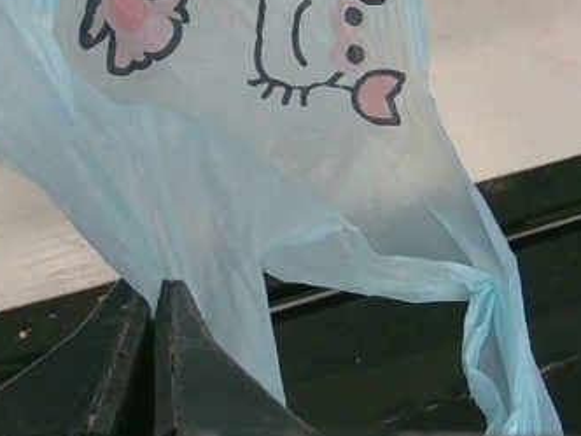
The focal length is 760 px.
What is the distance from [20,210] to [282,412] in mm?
242

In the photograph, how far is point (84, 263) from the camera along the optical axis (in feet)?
1.01

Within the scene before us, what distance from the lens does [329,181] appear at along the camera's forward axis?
289 mm

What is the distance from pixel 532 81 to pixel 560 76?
0.01m

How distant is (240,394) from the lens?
8.7 centimetres

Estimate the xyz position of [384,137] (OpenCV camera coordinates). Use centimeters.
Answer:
(3.5, -3.1, 30.1)

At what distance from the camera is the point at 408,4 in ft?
1.03

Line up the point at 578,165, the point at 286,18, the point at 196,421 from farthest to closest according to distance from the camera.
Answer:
the point at 578,165, the point at 286,18, the point at 196,421

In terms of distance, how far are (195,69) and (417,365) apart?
17.7 centimetres

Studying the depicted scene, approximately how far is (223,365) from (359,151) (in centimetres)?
20.7

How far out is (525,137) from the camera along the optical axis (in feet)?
1.21

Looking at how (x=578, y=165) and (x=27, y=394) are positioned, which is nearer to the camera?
(x=27, y=394)

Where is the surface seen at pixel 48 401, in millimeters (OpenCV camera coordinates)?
(-27, 21, 82)

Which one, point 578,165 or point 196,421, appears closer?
point 196,421

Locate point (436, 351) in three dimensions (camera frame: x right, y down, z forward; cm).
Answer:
(6.6, 6.2, 36.8)

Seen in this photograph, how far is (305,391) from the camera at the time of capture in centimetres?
34.8

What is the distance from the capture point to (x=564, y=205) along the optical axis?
383mm

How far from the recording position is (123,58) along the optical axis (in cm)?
27.5

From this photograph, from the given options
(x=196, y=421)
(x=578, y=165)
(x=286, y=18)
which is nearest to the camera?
(x=196, y=421)

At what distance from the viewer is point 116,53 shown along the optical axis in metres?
0.28

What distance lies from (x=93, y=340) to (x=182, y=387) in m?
0.02

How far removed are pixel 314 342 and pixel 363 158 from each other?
0.10m

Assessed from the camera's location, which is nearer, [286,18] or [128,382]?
[128,382]
